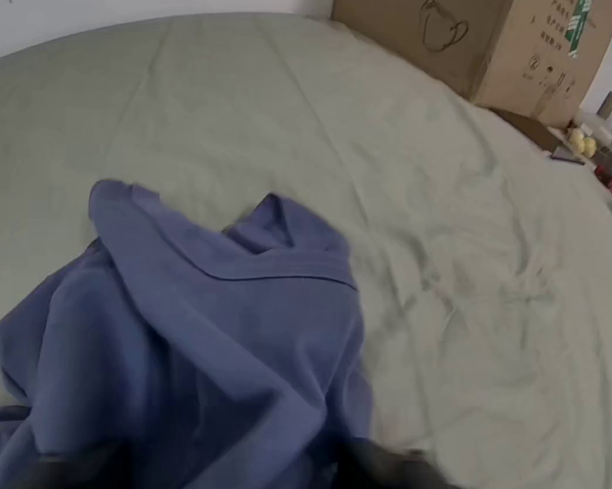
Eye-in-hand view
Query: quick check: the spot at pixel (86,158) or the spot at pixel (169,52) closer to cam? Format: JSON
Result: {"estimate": "spot at pixel (86,158)"}
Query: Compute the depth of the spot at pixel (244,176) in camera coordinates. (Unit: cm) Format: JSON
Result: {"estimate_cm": 27.5}
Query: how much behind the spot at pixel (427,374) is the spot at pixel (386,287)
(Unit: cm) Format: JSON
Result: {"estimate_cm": 3.6}
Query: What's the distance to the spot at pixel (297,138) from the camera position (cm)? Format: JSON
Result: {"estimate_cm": 33.2}
